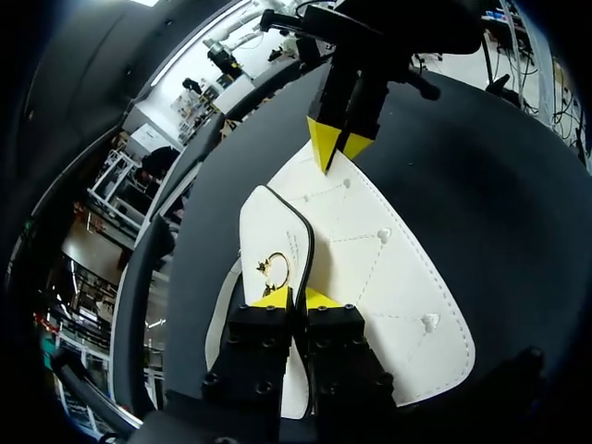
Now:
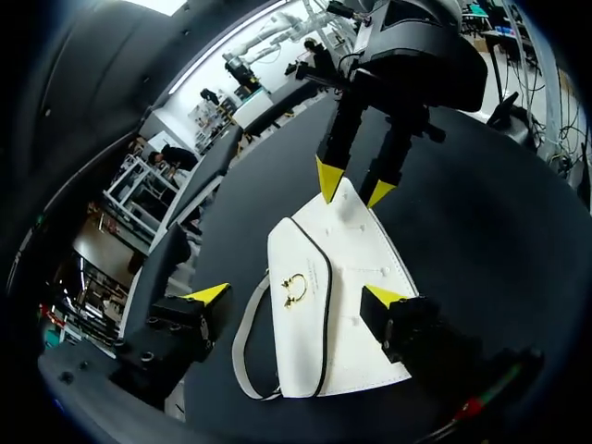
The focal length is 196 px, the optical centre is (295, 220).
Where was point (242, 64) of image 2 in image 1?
[224, 49]
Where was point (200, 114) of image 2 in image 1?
[182, 104]
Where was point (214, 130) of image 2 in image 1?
[197, 120]
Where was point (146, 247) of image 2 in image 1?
[132, 242]
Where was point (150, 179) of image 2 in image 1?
[134, 174]
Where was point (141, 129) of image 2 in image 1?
[124, 123]
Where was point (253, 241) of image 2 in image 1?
[231, 223]
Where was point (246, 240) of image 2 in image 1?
[223, 221]
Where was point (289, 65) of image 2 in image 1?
[273, 51]
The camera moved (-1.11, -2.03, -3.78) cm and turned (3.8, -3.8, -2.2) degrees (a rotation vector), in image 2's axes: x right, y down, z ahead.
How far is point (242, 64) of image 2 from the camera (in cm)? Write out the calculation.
Match in image 1: (224, 49)
Lens distortion: too large to triangulate
Depth by eye ≈ 120.2 cm
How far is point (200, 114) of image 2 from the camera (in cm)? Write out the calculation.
Match in image 1: (182, 104)
Lens distortion: too large to triangulate
Depth by eye ≈ 458.0 cm
